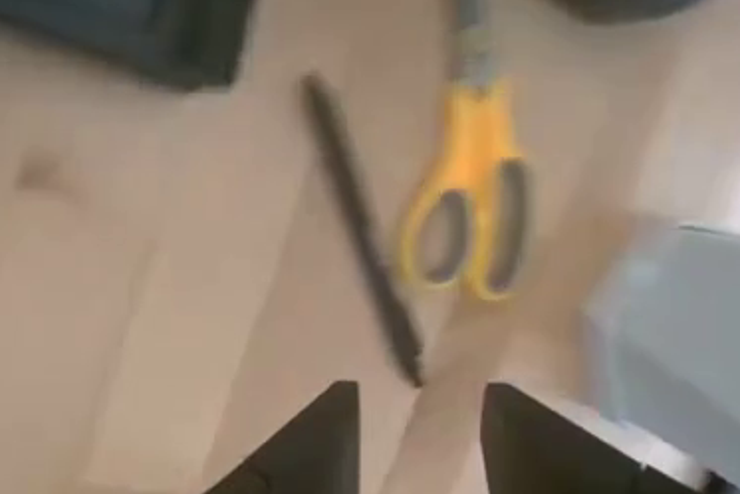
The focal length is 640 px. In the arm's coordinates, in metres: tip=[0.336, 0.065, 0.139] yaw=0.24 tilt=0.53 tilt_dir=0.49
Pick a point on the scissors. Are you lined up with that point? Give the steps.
Scissors: pixel (473, 195)
Where the gripper would land: (186, 289)
Offset right in the image ~ 0.127 m
Offset up in the image ~ 0.033 m
Image right, in the arm's axes = (cos(yaw), sin(yaw)) = (cos(0.24), sin(0.24)) = (0.971, 0.238)
Image up, in the arm's axes = (-sin(yaw), cos(yaw)) = (-0.238, 0.971)
Move = offset right * image right + offset up * image up = 0.127 * (0.971, 0.238) + 0.033 * (-0.238, 0.971) = (0.115, 0.062) m
Target = tip + move = (0.336, 0.065) + (0.115, 0.062) = (0.451, 0.127) m
Distance to move = sqrt(0.115**2 + 0.062**2) = 0.131 m
Lined up (within 0.02 m)? 0.131 >= 0.02, so no
